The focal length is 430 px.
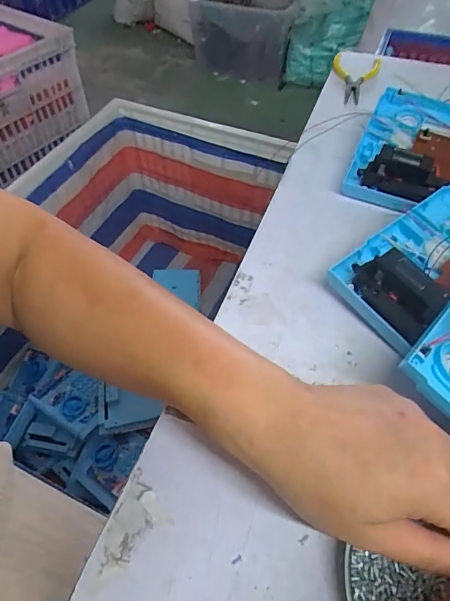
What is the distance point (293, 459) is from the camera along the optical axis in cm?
21.2

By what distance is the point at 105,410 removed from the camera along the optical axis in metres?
0.863

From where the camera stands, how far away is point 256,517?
27.4 cm

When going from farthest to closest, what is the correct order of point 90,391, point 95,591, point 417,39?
1. point 417,39
2. point 90,391
3. point 95,591

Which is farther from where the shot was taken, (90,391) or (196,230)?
(196,230)

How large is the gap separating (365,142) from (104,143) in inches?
31.07

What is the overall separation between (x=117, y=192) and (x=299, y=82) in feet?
3.586

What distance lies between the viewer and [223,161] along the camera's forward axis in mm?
1044

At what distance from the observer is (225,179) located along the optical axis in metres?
1.075

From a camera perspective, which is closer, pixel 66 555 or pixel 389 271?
pixel 389 271

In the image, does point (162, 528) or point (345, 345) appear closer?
point (162, 528)

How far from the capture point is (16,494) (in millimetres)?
382

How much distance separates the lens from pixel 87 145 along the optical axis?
42.38 inches

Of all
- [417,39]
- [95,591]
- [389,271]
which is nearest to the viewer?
[95,591]

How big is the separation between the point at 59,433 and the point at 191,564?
713 mm

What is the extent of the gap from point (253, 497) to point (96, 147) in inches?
39.75

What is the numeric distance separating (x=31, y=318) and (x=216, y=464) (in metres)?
0.158

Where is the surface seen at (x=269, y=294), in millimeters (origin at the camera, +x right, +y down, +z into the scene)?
(38, -5, 372)

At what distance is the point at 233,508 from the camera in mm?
278

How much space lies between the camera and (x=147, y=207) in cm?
128.8

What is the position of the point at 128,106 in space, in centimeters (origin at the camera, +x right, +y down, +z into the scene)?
(-23.7, -47.4, 106.2)

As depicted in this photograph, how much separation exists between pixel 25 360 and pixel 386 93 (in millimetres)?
913

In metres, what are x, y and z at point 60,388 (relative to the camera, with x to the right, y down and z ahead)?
(-0.349, 0.187, 0.924)
